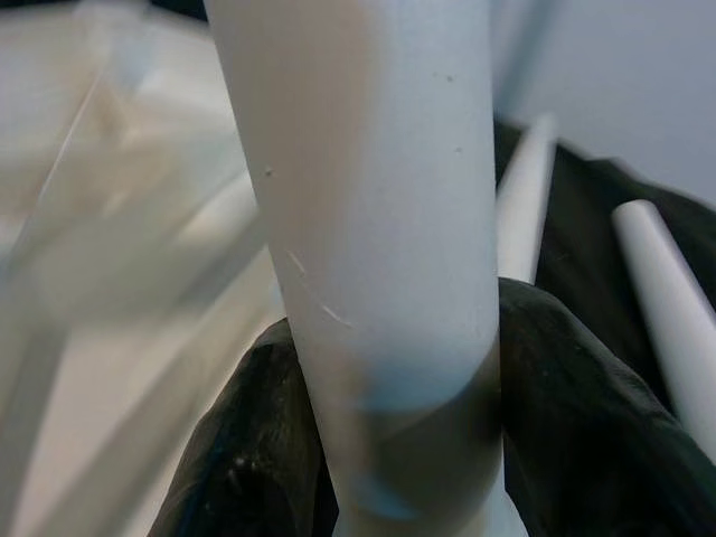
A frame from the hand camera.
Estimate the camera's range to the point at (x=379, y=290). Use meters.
0.06 meters

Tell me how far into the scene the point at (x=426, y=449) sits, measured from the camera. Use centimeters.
7 centimeters

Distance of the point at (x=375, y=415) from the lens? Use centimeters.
7 centimeters

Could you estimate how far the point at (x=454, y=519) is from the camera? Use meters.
0.08 meters

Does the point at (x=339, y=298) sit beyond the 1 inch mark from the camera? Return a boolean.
true

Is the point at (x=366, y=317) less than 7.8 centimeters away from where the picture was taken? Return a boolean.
true

